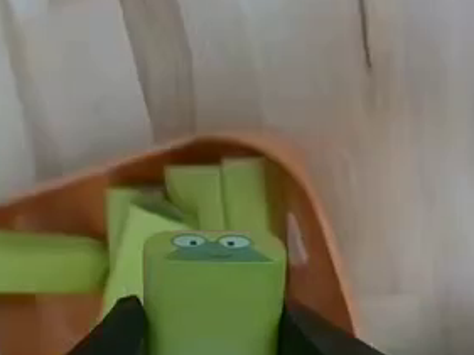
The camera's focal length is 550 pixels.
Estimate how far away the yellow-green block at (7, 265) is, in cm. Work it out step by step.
Physical span ≈ 2.4 cm
Endpoints: (7, 232), (7, 293)
Apparent span = 293 - 232 = 61 px
Depth = focal length × physical span / apparent span = 550 × 2.4 / 61 = 21.6 cm
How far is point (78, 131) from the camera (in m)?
0.227
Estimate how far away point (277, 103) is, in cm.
19.9
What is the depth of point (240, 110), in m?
0.204
